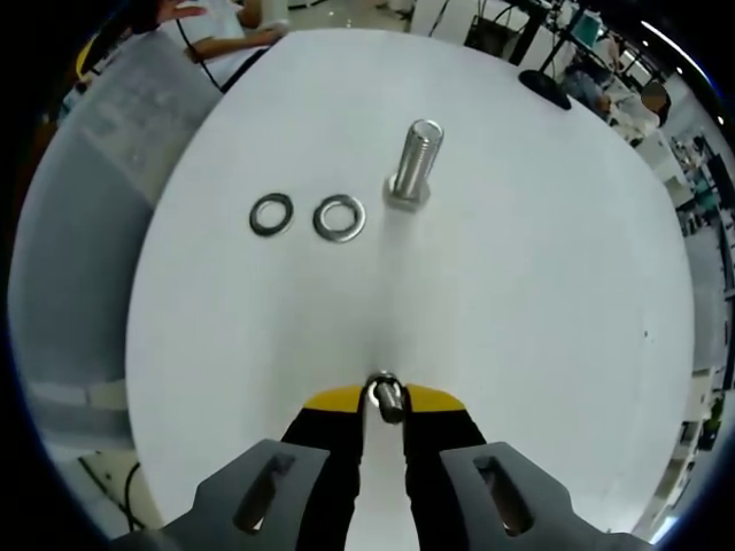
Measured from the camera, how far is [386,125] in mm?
185

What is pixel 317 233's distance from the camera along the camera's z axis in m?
0.16

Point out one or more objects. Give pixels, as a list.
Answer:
- small bolt (388,394)

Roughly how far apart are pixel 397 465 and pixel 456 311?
11.1cm

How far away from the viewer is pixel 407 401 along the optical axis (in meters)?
0.09

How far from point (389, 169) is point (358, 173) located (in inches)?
0.95

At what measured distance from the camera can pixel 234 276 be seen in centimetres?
14.7

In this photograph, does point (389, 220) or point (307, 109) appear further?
point (307, 109)

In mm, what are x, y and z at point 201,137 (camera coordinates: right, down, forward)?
(-187, -154, 177)

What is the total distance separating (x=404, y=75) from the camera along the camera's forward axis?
211 millimetres

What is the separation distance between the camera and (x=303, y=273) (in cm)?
15.1

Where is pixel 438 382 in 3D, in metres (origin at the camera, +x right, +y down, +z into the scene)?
(0.039, 0.064, 0.141)

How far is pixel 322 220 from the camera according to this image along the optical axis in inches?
6.25

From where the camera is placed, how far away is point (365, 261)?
0.15 m

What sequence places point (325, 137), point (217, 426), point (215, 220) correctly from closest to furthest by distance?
1. point (217, 426)
2. point (215, 220)
3. point (325, 137)

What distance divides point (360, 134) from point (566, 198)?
21.7 cm

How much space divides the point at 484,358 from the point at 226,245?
197 mm

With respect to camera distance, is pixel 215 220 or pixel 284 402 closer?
pixel 284 402
